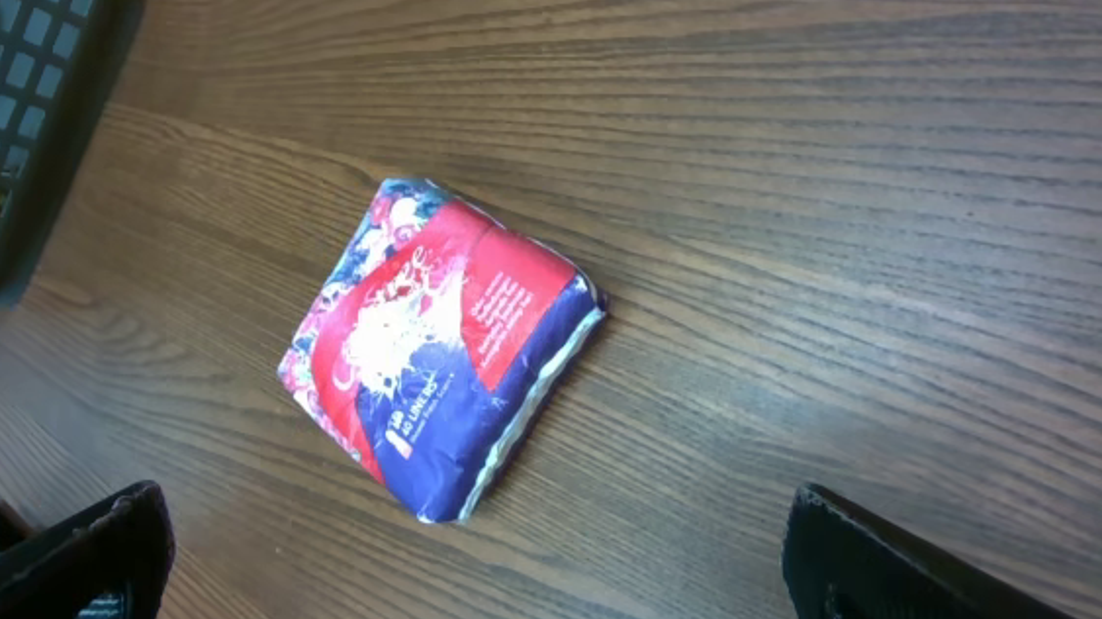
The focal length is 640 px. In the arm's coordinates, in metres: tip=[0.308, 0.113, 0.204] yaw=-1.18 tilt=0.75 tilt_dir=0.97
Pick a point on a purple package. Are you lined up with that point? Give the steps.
Purple package: pixel (455, 316)
Spot straight below the gripper: (696, 441)
Offset right in the image ~ -0.092 m
Offset up in the image ~ 0.055 m
Image right, in the arm's axes = (cos(yaw), sin(yaw)) = (cos(-1.18), sin(-1.18)) = (0.381, -0.925)
Image up, in the arm's axes = (-sin(yaw), cos(yaw)) = (0.925, 0.381)
Move = offset right * image right + offset up * image up = -0.092 * (0.381, -0.925) + 0.055 * (0.925, 0.381) = (0.016, 0.106) m
New position = tip + move = (0.308, 0.113) + (0.016, 0.106) = (0.324, 0.219) m
Length of the move = sqrt(0.016**2 + 0.106**2) = 0.107 m
Lined up (within 0.02 m)? 0.107 >= 0.02, so no
